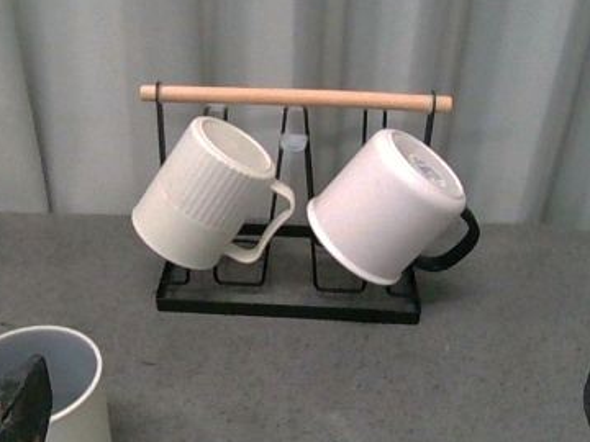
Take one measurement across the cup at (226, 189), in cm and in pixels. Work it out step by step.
Actual size ≈ 11.5 cm
Edge pixels: (177, 262), (258, 144)
Apparent size = √((258 - 177)² + (262 - 144)²) = 143 px
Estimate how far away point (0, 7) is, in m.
0.598
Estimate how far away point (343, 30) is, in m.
0.641
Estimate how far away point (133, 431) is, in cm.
45.0
